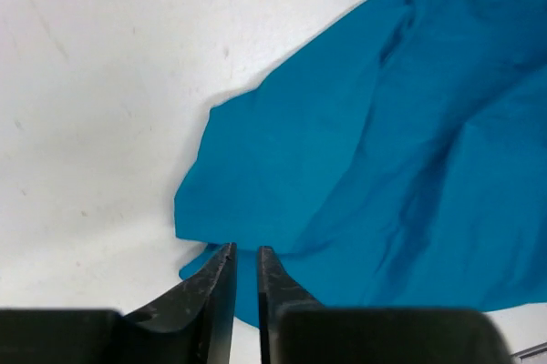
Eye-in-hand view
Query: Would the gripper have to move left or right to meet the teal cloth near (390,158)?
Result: right
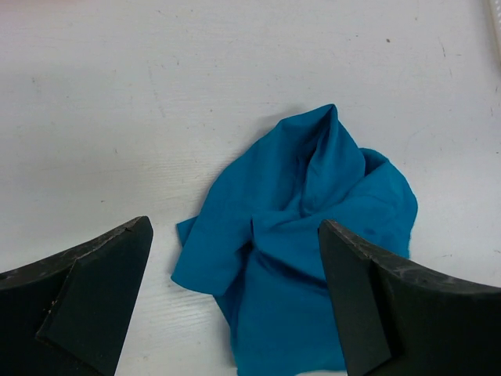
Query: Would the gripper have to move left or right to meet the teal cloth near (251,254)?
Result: right
